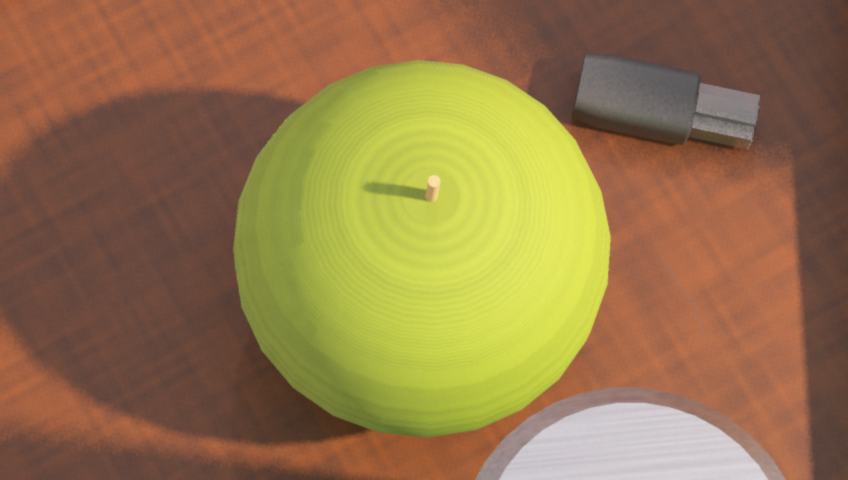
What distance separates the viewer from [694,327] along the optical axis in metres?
0.645

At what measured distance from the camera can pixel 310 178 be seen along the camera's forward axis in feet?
1.894

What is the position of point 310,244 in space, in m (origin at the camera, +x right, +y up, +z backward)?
(-0.024, -0.001, -0.573)

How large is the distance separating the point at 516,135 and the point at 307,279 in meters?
0.054

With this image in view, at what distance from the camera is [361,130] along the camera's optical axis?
57.9 centimetres

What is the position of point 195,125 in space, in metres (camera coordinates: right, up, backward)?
(-0.055, 0.027, -0.653)

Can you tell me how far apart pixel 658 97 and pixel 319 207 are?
111mm

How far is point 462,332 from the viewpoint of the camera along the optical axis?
1.873 feet

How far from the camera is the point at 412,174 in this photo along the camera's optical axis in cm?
57.2

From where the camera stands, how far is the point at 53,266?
0.641 metres

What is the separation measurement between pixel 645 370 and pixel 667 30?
0.281 ft

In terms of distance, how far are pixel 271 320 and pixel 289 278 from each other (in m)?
0.013

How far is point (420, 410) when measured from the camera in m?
0.584

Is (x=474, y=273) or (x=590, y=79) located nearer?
(x=474, y=273)

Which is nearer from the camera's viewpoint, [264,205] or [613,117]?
[264,205]

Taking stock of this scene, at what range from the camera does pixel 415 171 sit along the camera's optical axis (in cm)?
57.2

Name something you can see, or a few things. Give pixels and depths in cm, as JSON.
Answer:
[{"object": "plug", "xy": [661, 102], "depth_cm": 64.8}]

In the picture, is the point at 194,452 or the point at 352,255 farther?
the point at 194,452
